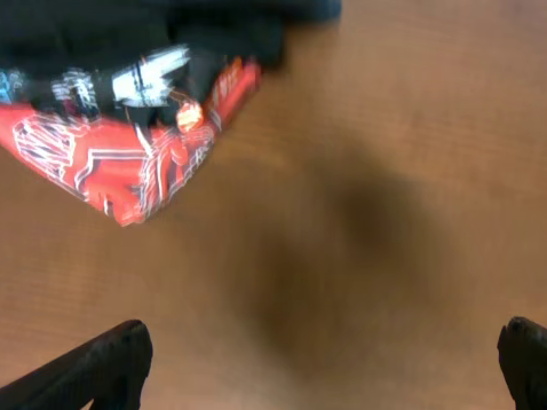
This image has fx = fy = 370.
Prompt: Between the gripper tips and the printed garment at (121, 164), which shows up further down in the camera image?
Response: The gripper tips

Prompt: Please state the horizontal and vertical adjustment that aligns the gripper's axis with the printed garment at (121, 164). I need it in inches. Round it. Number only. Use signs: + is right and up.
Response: -6, -1

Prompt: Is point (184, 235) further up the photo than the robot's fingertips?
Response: Yes

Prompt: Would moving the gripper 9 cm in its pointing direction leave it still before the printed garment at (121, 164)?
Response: Yes

